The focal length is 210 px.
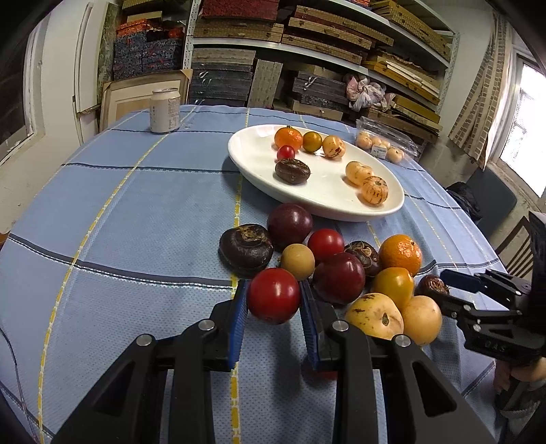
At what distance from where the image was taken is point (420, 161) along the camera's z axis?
1449 mm

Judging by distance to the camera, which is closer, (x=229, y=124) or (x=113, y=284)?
(x=113, y=284)

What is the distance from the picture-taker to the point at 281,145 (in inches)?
12.41

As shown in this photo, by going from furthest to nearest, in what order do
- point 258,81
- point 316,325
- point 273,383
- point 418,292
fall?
point 258,81, point 418,292, point 273,383, point 316,325

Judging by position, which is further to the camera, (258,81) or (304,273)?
(258,81)

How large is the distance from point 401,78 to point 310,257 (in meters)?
1.581

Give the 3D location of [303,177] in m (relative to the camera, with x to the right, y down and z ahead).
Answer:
(0.035, -0.067, 0.247)

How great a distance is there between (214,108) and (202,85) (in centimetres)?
82.6

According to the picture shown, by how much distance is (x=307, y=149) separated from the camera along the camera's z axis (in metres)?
0.340

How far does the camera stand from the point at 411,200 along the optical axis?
32.5 cm

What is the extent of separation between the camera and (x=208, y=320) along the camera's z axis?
3.15 inches

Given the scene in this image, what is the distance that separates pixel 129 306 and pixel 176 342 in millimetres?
88

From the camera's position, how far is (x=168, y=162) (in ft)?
0.861

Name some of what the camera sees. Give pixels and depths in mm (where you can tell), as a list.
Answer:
- white drink can (165, 110): 311 mm
- white plate (259, 150): 307 mm
- red tomato (273, 295): 103 mm
- chair (518, 246)

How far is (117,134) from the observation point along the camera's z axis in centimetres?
31.4

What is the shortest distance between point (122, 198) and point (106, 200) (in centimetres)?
2.2

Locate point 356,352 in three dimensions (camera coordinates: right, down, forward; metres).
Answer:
(0.030, 0.043, 0.063)

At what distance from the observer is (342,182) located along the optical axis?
29.1 centimetres
